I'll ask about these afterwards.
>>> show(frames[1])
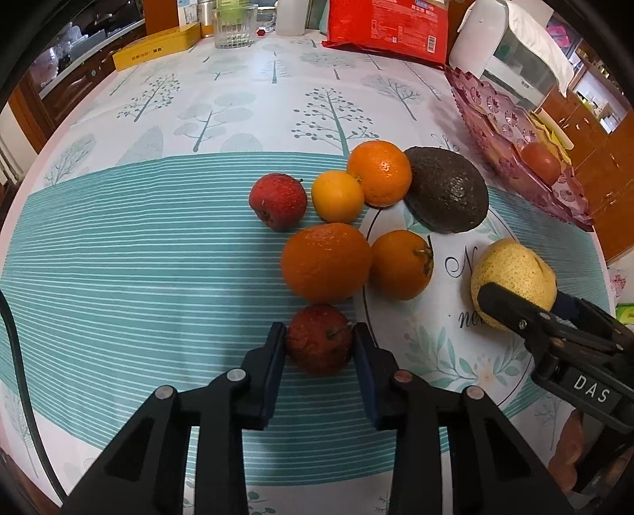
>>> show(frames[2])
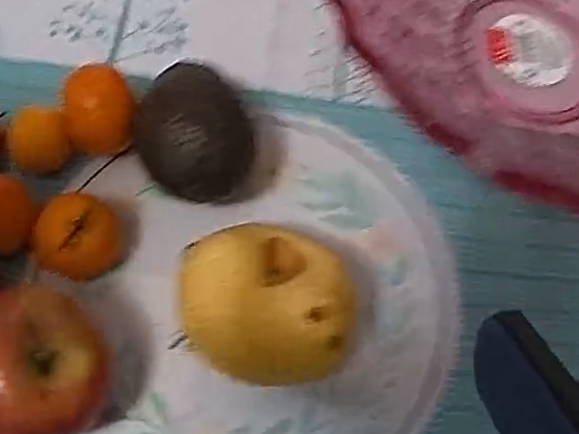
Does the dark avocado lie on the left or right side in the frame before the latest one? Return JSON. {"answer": "right"}
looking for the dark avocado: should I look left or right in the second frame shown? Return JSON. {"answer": "left"}
